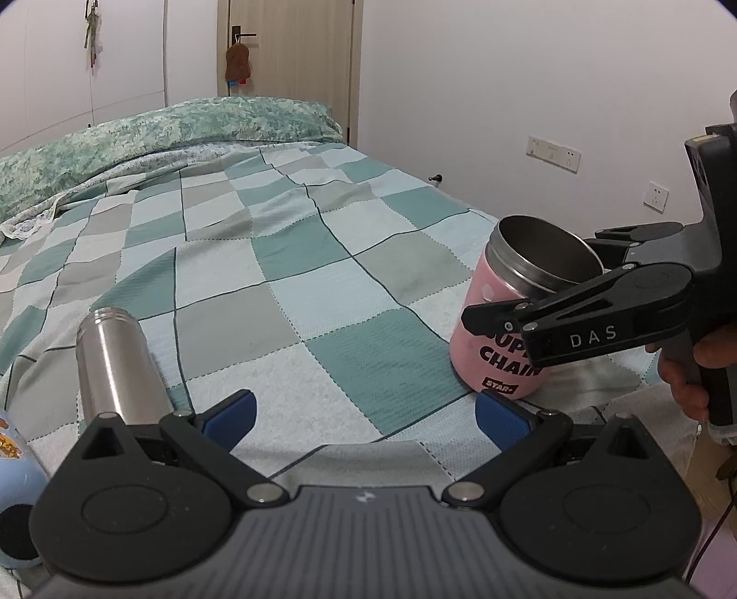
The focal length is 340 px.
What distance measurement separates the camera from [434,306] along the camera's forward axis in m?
0.31

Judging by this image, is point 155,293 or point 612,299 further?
point 155,293

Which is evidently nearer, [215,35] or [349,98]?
[215,35]

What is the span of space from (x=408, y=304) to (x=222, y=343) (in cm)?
16.7

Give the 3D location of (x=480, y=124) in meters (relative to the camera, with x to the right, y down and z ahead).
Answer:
(0.531, -0.860, 1.397)

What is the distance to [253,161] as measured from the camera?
691 mm

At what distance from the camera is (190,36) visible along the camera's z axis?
4.055 ft

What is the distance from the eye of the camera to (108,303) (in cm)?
28.9

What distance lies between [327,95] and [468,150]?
3.325ft

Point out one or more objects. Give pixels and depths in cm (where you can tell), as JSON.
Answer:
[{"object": "pink cup", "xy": [501, 341]}, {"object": "checked green bedspread", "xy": [295, 286], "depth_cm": 33.4}]

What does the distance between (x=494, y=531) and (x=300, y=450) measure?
0.16 meters

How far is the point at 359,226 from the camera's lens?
0.43 metres

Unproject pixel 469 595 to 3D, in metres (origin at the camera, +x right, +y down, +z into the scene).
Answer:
(0.014, 0.041, 0.034)

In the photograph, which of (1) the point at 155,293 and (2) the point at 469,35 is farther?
(2) the point at 469,35

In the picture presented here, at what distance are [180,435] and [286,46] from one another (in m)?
2.19

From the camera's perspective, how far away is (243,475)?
65 mm

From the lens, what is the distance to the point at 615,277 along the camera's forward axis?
13.5cm

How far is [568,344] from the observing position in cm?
12.5
